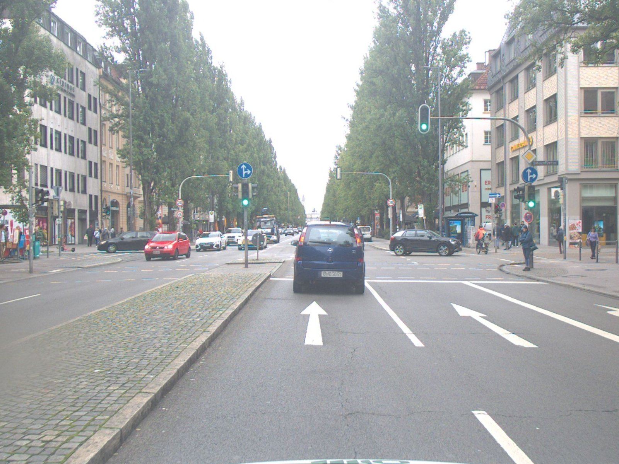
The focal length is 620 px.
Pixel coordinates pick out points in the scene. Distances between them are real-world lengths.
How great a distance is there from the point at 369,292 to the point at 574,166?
3415 cm

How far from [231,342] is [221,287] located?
20.4 feet

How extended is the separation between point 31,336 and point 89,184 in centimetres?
5898

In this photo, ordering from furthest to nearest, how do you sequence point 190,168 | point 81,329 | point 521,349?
point 190,168 > point 81,329 > point 521,349

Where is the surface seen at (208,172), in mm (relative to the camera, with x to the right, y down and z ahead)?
(-12722, -7103, 78978)

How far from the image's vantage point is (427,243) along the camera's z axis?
117ft

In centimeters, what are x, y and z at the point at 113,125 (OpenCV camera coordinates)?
(-1900, -985, 6121)

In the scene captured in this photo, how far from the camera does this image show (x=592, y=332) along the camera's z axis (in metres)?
9.22

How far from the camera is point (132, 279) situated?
64.6 ft

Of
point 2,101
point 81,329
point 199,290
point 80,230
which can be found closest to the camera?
point 81,329

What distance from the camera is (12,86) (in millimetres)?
29622

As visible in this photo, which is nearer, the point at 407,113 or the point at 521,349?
the point at 521,349

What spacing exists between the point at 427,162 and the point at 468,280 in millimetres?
39543

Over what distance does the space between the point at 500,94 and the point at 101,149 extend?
42478 mm

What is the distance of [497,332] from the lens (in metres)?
9.28

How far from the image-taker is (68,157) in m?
59.7

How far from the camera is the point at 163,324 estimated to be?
29.2 feet

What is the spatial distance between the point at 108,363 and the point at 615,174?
145 feet

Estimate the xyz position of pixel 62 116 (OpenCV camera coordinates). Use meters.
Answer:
(-22.76, -10.14, 58.20)

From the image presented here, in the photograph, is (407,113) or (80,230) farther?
(80,230)

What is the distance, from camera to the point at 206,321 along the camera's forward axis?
9.17 meters

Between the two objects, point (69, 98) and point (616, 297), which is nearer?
point (616, 297)

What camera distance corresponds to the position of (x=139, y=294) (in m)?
14.3
